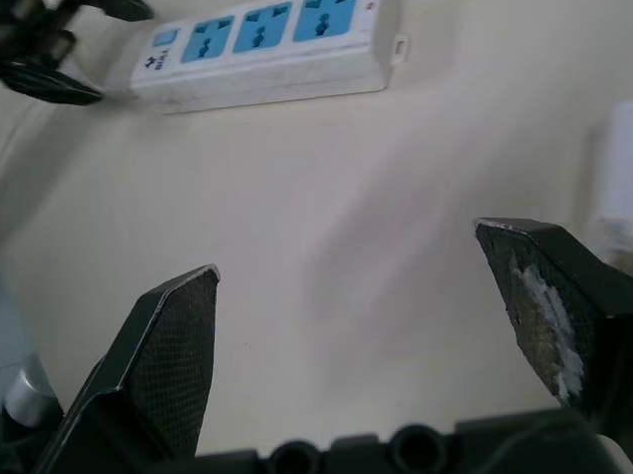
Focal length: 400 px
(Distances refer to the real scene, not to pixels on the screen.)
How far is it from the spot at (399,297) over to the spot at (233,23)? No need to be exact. 18 cm
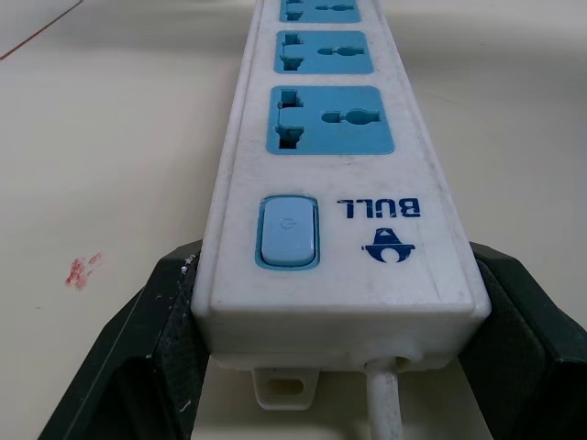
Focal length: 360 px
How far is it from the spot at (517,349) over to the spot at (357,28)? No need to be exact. 12 cm
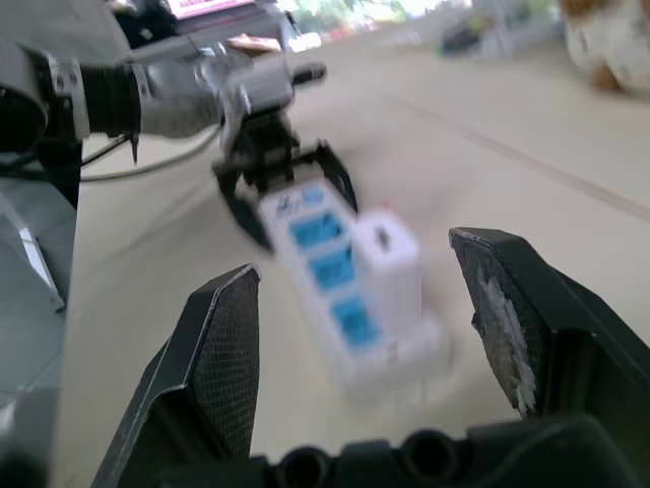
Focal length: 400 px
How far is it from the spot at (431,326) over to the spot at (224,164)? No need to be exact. 20 cm
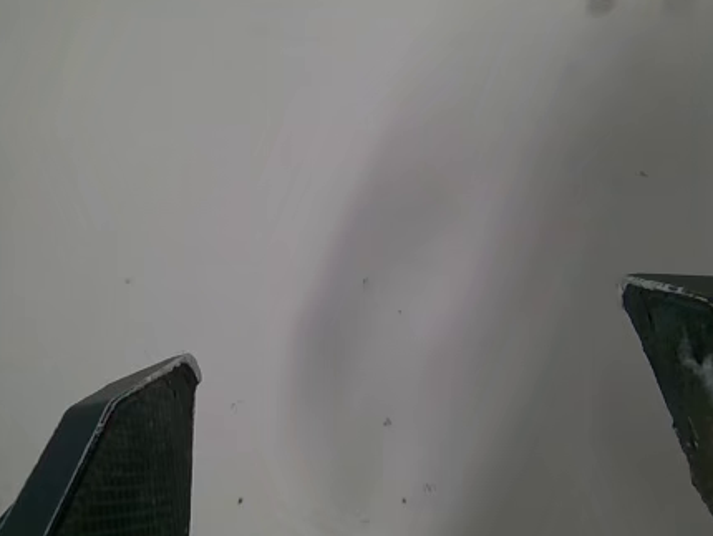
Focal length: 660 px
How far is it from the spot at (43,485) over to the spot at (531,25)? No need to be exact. 13 cm
